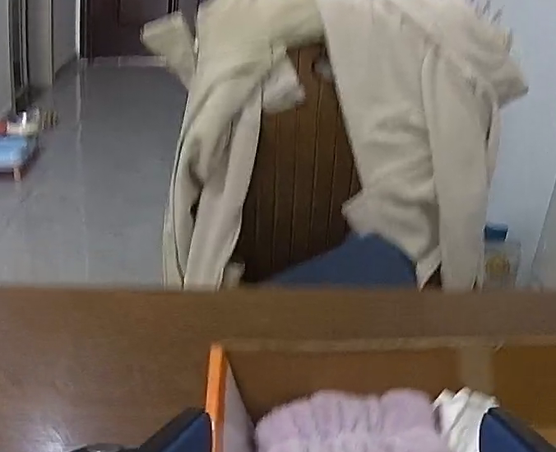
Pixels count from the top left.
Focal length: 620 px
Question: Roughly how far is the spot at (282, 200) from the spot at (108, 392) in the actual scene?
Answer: Roughly 607mm.

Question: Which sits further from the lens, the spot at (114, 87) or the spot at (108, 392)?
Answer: The spot at (114, 87).

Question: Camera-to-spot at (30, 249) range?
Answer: Roughly 1925mm.

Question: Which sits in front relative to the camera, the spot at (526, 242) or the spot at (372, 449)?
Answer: The spot at (372, 449).

